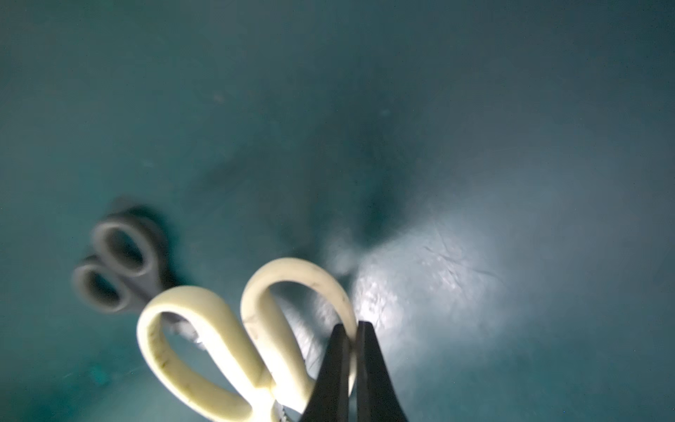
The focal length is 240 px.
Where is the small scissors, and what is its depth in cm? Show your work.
Location: (120, 277)
Edge pixels: (111, 215), (127, 311)
Apparent size = √((127 - 111)² + (311 - 215)²) = 97 px
Physical size ≈ 5.4 cm
Depth = focal length × physical size / apparent size = 240 × 5.4 / 97 = 13.4 cm
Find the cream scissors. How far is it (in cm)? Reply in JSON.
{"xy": [242, 355], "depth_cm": 9.7}
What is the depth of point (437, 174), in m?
0.111
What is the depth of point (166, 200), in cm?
12.6
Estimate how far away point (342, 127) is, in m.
0.109
